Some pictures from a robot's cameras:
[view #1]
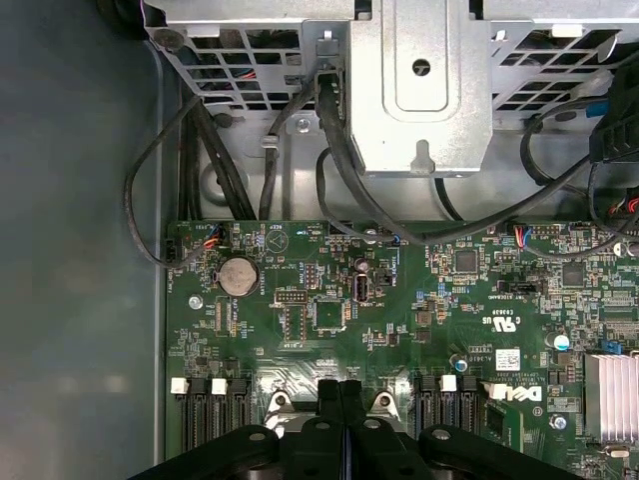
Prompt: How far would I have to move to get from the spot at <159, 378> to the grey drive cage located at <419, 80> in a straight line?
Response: 7.4 in

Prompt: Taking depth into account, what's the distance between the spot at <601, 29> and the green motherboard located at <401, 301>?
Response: 5.6 in

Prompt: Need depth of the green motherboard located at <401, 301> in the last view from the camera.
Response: 8.4 in

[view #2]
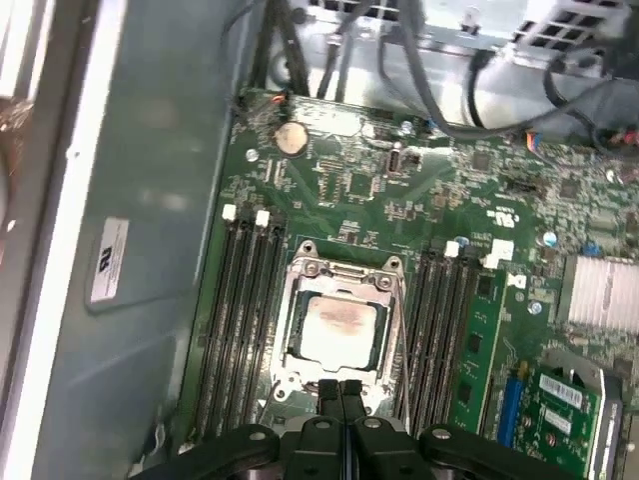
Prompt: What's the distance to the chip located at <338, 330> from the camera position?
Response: 9.6 in

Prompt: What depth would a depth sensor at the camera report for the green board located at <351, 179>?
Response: 10.0 in

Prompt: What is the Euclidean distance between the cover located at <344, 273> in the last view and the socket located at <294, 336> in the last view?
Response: 2.0 in

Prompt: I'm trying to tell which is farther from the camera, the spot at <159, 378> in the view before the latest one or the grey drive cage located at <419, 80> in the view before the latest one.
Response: the spot at <159, 378> in the view before the latest one

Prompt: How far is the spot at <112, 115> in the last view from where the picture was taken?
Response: 5.1 in

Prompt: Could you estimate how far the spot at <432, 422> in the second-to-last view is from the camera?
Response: 8.2 in

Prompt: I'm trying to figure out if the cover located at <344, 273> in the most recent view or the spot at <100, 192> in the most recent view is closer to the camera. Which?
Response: the spot at <100, 192> in the most recent view

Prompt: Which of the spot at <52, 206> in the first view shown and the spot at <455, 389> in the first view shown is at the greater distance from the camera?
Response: the spot at <455, 389> in the first view shown

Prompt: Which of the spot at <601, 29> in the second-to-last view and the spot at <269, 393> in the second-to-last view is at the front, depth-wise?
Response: the spot at <601, 29> in the second-to-last view

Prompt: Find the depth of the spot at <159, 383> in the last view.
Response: 9.0 in

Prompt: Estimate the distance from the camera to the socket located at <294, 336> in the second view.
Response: 9.7 in

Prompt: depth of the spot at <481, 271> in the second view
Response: 9.3 in

